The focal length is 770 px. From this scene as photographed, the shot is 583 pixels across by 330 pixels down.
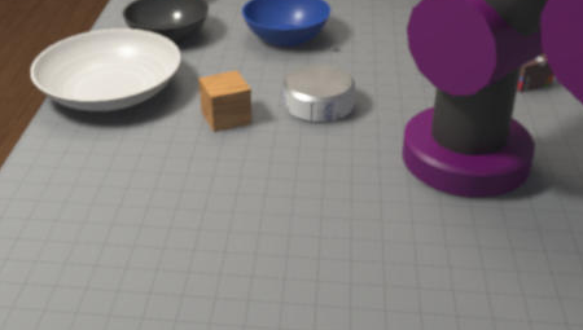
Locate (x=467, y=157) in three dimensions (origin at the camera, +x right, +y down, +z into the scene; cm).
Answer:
(17.5, -0.9, 78.8)

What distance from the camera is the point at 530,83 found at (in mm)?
953

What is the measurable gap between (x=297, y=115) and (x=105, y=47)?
0.296m

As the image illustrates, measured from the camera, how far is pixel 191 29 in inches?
40.59

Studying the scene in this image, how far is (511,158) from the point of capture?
2.582 ft

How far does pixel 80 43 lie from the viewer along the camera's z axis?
99.9cm

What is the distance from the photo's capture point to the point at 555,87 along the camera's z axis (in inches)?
38.11

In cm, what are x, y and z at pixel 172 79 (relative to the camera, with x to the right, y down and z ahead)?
(-15.5, -11.1, 98.5)

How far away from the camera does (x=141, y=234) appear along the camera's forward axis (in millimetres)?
741

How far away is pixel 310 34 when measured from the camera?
1028 mm

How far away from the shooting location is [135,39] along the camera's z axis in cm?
101.0

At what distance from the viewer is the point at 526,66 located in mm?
935

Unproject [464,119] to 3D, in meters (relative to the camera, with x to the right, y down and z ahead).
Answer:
(0.169, -0.045, 0.769)
